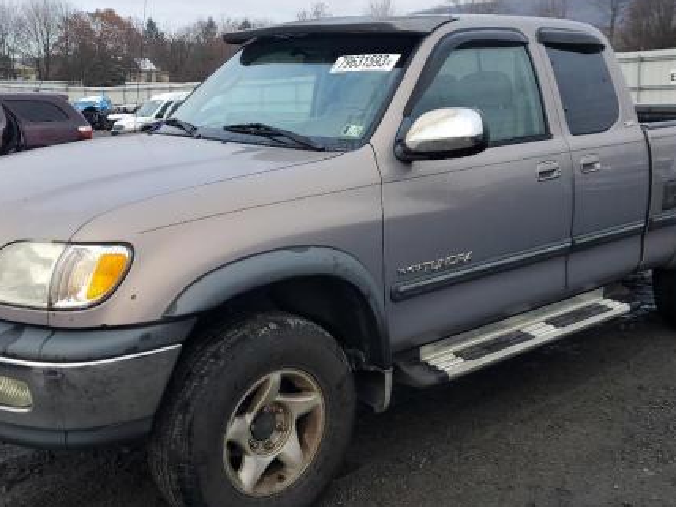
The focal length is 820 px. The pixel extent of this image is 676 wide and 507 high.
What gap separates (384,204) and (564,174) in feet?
4.13

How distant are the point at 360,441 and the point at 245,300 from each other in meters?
1.24

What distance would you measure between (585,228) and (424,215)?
1.26m

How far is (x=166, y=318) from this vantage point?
8.80ft

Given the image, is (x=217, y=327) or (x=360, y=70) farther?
(x=360, y=70)

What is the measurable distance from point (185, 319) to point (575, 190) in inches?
91.9

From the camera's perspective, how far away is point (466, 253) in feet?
12.1

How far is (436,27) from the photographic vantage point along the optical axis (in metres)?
3.79

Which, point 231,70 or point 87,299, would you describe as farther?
point 231,70

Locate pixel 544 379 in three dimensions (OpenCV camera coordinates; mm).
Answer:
(1185, 727, 4754)

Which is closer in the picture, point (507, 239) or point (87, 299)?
point (87, 299)

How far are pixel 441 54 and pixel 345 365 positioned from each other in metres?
1.50

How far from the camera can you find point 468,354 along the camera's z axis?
380cm

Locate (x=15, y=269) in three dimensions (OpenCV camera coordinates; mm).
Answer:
(-1070, 52, 2702)

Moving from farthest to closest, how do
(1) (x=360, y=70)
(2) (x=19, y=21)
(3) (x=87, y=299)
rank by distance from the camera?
(2) (x=19, y=21)
(1) (x=360, y=70)
(3) (x=87, y=299)

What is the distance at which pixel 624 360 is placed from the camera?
16.6 ft

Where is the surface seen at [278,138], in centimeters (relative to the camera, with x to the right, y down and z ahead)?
(-26, -50, 360)

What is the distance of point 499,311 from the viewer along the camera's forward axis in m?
3.97

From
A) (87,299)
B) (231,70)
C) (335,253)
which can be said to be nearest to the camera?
(87,299)

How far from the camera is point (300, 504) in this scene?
3.19 meters

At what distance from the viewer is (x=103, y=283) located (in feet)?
8.64

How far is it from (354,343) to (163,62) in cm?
6360

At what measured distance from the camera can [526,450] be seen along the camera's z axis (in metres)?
3.85
